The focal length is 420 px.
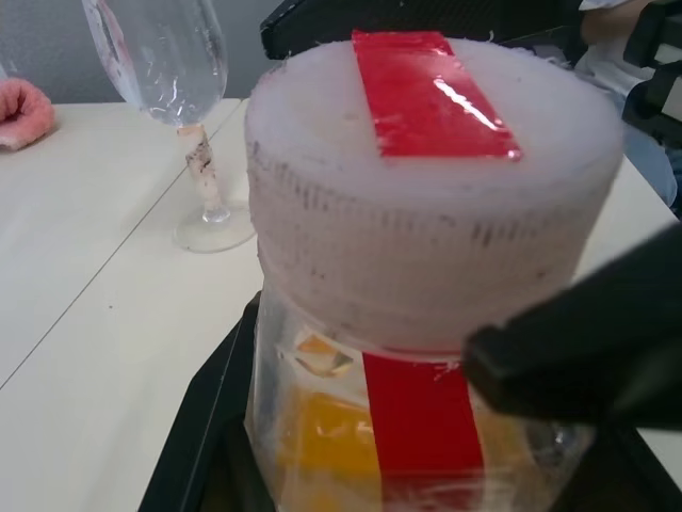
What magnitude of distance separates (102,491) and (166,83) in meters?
0.220

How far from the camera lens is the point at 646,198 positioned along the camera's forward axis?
33.7 centimetres

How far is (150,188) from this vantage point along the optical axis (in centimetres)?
40.2

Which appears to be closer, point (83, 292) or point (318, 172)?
point (318, 172)

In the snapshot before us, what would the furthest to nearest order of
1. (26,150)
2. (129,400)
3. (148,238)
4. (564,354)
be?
(26,150) → (148,238) → (129,400) → (564,354)

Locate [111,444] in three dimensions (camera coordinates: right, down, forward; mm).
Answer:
(-113, 89, 201)

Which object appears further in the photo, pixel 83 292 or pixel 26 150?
pixel 26 150

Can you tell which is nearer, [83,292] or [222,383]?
[222,383]

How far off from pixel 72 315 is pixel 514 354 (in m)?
0.302

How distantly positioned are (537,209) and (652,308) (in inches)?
0.80

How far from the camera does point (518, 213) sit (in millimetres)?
60

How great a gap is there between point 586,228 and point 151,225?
13.70 inches

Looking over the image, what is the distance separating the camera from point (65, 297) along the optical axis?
0.951 feet

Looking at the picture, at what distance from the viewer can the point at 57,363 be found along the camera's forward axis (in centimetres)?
24.4

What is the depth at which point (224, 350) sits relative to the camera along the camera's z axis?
71 millimetres

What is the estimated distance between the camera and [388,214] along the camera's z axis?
0.196ft

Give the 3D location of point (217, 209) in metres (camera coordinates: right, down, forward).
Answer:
(-0.102, -0.042, 0.341)

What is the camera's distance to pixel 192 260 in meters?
0.310

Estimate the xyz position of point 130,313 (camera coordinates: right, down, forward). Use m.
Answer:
(-0.139, 0.034, 0.272)

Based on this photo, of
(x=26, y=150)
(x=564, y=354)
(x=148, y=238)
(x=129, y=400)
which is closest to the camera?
(x=564, y=354)

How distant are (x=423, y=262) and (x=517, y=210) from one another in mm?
15

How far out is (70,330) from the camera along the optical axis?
26.4 cm
